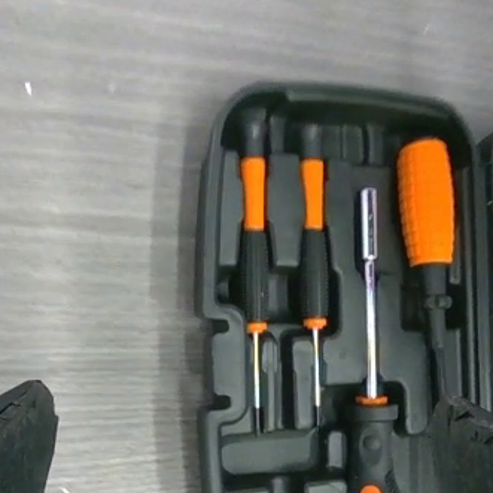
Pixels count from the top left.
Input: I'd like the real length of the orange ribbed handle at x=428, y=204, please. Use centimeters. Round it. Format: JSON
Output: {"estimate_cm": 6}
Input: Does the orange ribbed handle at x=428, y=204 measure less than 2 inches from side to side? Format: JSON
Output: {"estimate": true}
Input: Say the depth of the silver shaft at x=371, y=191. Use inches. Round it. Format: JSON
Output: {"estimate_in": 12}
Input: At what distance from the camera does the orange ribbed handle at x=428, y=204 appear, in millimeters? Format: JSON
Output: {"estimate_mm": 313}
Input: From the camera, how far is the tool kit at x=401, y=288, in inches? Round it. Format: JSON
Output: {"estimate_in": 13}
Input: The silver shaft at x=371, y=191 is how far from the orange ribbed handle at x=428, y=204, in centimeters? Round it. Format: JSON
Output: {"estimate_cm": 3}
